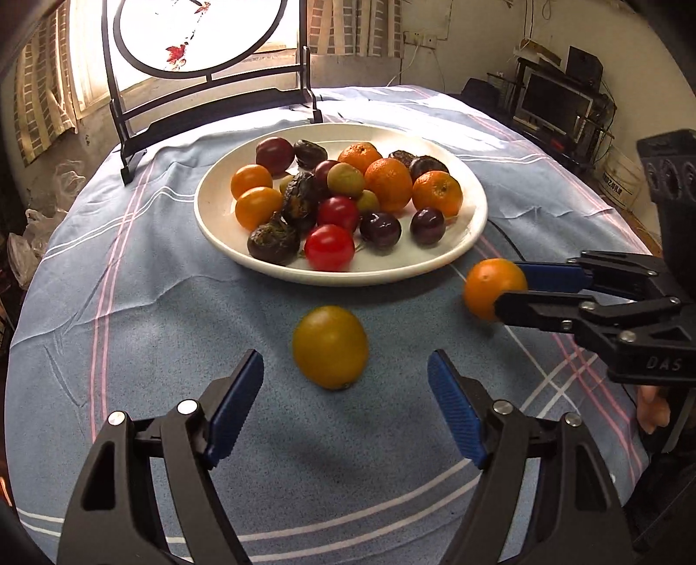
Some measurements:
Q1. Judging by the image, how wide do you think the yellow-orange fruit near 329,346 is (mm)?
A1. 37 millimeters.

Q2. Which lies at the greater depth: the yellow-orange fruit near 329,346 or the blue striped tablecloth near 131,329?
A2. The blue striped tablecloth.

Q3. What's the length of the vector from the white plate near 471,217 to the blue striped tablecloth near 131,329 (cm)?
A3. 27.7 centimeters.

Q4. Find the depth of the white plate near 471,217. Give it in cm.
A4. 19.3 centimeters.

